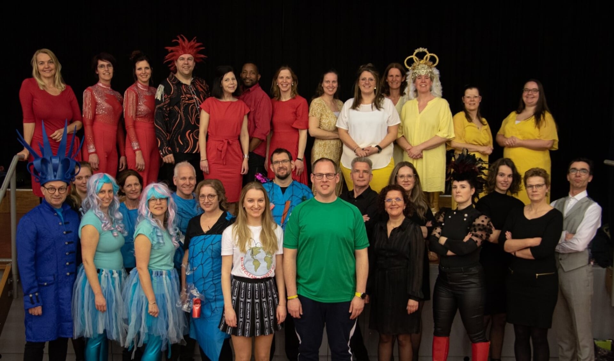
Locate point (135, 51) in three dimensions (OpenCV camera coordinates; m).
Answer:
(-1.46, -1.10, 5.05)

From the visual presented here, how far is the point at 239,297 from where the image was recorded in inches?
136

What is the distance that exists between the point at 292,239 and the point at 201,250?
0.61 meters

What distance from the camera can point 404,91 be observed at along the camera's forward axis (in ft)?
16.8

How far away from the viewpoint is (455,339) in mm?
4430

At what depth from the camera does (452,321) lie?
13.5 feet

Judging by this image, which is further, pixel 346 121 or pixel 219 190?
pixel 346 121

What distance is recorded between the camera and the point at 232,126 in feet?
15.7

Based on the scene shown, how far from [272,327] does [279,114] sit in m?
2.09

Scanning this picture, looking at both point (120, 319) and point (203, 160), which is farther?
point (203, 160)

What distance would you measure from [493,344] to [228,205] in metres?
2.07

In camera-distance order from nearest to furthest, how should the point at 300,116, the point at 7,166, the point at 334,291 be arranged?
the point at 334,291 → the point at 300,116 → the point at 7,166

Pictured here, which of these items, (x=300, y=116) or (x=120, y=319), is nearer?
(x=120, y=319)

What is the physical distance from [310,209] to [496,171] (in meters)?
1.46

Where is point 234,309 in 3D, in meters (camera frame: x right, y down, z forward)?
(-0.42, 0.75, 3.47)

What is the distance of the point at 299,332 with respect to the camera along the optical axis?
3.51 m

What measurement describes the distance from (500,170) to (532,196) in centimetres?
37

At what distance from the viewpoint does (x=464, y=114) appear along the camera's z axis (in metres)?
4.98

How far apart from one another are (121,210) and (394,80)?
2526 mm

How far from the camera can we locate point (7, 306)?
13.9 feet

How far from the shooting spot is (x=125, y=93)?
191 inches

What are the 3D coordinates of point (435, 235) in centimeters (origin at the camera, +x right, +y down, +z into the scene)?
(82, 35, 376)

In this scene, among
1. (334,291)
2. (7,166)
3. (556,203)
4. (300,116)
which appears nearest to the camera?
(334,291)
